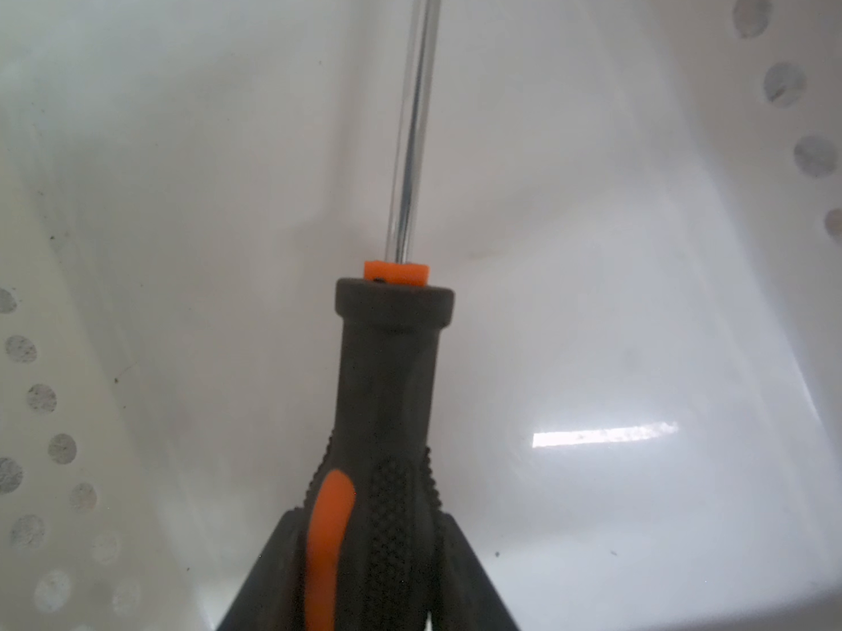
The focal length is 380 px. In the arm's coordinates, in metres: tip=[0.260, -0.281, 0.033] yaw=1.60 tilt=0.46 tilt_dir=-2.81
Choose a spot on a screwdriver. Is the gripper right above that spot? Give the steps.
Screwdriver: pixel (367, 561)
Spot straight below the gripper: (368, 512)
Offset right in the picture ≈ 0.003 m
Offset up in the picture ≈ 0.005 m (measured in the arm's xy plane; from this camera angle, the point appears below the landing spot)
Picture right, in the arm's axes = (cos(yaw), sin(yaw)) = (cos(1.60), sin(1.60)) = (-0.029, 1.000)
Picture up, in the arm's axes = (-sin(yaw), cos(yaw)) = (-1.000, -0.029)
Move = offset right * picture right + offset up * picture up = 0.003 * (-0.029, 1.000) + 0.005 * (-1.000, -0.029) = (-0.005, 0.003) m
Target = tip + move = (0.260, -0.281) + (-0.005, 0.003) = (0.255, -0.278) m
Length of the move = sqrt((-0.005)^2 + 0.003^2) = 0.006 m
Lined up (within 0.02 m)? 0.006 < 0.02, so yes
